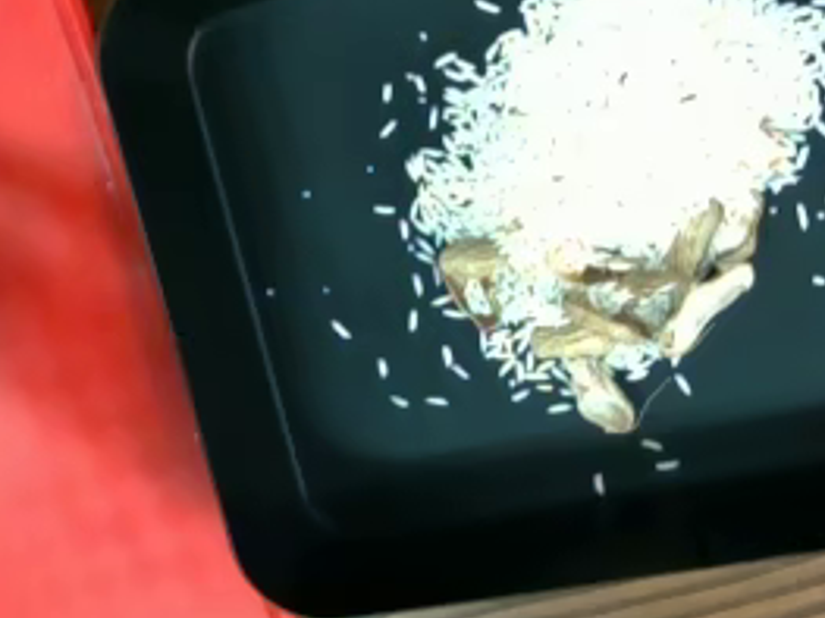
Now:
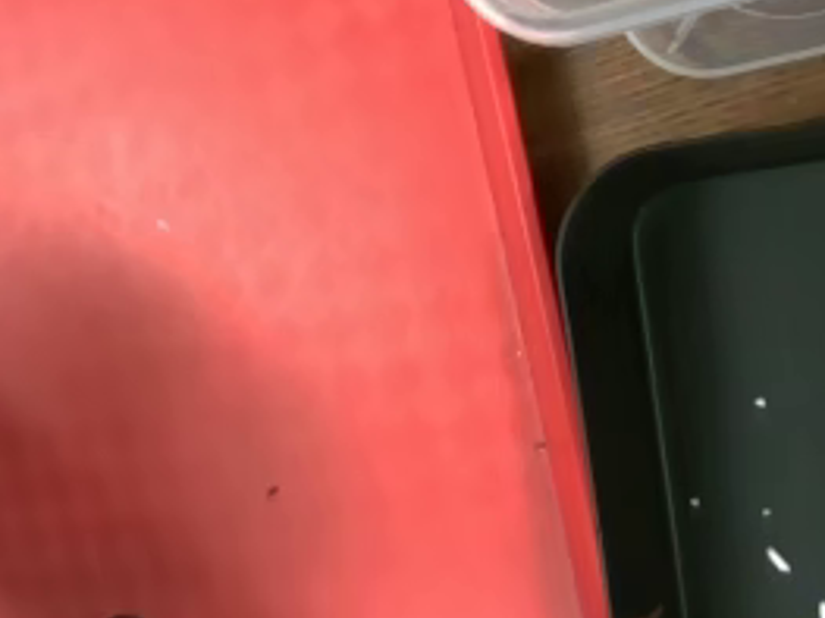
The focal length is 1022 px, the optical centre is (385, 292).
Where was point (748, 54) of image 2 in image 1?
out of view
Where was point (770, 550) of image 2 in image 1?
[333, 322]
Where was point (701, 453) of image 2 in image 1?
[268, 247]
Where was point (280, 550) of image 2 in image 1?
out of view
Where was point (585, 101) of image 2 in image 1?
out of view
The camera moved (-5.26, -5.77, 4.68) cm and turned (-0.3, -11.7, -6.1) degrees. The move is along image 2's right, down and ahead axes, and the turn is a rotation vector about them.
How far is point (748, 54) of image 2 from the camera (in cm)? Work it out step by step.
Match in image 1: out of view, so can't triangulate
Estimated depth ≈ 24.3 cm
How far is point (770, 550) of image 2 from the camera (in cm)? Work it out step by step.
Match in image 1: (333, 322)
Lens distortion: small
With the camera's turn undone = (333, 322) rotated by (0.3, 11.7, 6.1) degrees = (540, 322)
Shift in x = 540 - 770 = -230 px
Pixels from centre = 540 - 385 = 155 px
Depth = (focal length · move right - pixels from centre · move ahead) / shift = (1022 · (-5.26) - 155 · 4.68) / (-230) = (-5375.72 - 725.4) / (-230) = -6101.12 / (-230) = 26.5 cm
